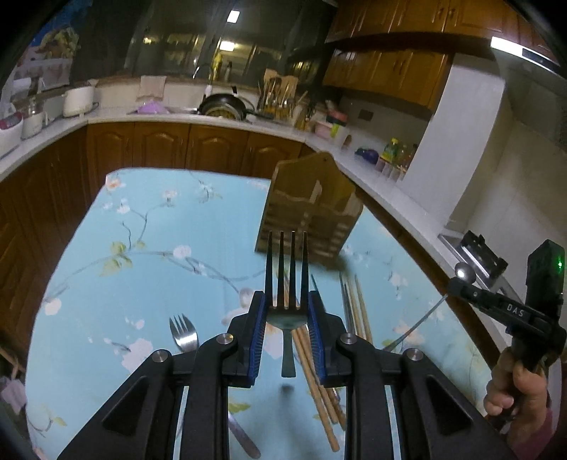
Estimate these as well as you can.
Q1. Need to know if point [154, 301] is further from the camera than point [139, 101].
A1. No.

Q2. Where in the image can you see a steel fork?
A2. [287, 319]

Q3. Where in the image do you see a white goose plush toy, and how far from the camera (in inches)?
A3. Not in this picture.

Q4. depth of point [125, 294]
A4. 10.2 inches.

